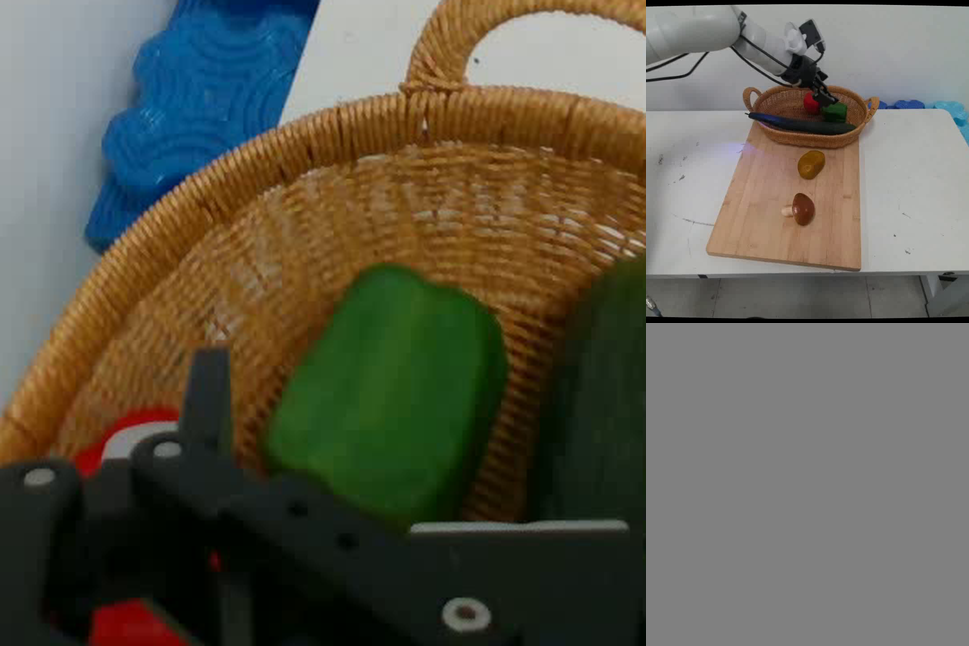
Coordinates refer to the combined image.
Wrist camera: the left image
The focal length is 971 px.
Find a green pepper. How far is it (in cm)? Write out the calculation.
Pixel: (392, 394)
Edges: (308, 352), (486, 435)
Span in the image = √((486 − 308)² + (435 − 352)²) = 196 px
Actual span ≈ 5.7 cm
Distance from the camera = focal length × actual span / span in the image = 971 × 5.7 / 196 = 28.2 cm
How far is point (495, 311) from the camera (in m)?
0.34
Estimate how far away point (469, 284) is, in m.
0.34
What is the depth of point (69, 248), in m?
0.51
